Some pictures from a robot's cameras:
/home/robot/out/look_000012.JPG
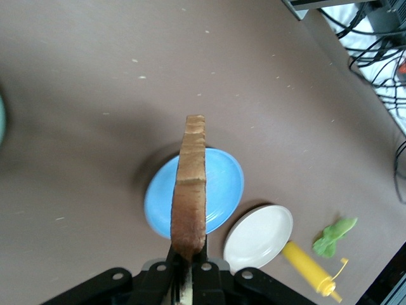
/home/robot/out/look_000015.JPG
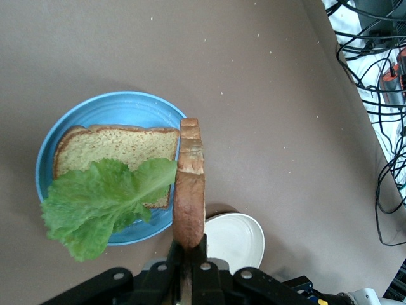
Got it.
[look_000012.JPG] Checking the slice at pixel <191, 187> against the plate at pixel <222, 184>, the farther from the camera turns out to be the plate.
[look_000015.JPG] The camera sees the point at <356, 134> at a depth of 57.3 centimeters.
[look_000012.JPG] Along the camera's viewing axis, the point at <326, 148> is 61.6 centimeters out.
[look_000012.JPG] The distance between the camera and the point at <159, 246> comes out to 51.4 centimeters.
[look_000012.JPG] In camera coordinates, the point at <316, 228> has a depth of 75.0 centimeters.
